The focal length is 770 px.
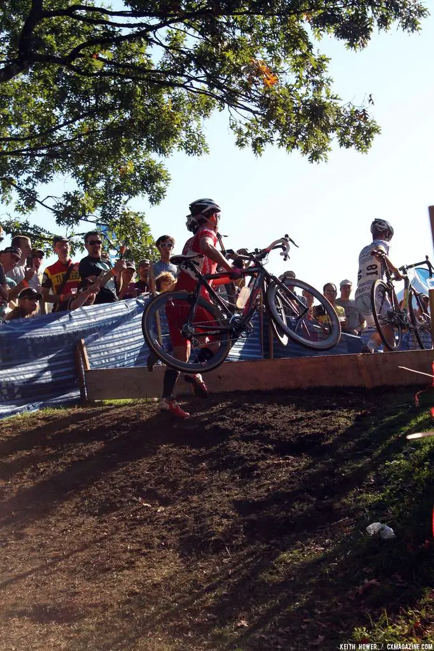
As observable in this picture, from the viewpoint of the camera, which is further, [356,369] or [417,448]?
[356,369]

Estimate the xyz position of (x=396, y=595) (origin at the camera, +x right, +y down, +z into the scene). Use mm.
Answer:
(1190, 1788, 5117)

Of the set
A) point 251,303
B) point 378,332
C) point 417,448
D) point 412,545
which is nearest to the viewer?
point 412,545

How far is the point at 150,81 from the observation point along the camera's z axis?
12578 millimetres

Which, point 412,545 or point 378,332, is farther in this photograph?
point 378,332

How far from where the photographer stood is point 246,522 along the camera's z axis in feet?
22.2

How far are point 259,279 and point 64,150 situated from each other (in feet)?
27.2

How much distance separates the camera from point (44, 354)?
11.7m

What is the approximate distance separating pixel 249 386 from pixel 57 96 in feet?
24.3

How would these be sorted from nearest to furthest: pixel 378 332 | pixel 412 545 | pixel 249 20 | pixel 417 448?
pixel 412 545 < pixel 417 448 < pixel 378 332 < pixel 249 20

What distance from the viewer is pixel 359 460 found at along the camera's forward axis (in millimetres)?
7215

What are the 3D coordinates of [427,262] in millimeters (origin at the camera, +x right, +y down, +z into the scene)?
(3072, -925, 11297)

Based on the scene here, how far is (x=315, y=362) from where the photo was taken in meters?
9.49

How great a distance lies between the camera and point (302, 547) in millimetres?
6102

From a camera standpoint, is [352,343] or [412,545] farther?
[352,343]

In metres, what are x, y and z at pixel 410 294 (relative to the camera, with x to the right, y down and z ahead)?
(2.77, -0.45, 11.08)

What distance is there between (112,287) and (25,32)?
4.25 meters

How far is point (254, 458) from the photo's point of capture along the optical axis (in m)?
7.98

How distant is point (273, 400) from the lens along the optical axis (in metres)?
9.43

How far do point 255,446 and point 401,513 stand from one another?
251cm

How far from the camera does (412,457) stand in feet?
22.4

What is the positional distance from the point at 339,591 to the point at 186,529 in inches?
76.9

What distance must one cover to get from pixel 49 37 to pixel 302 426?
29.9ft
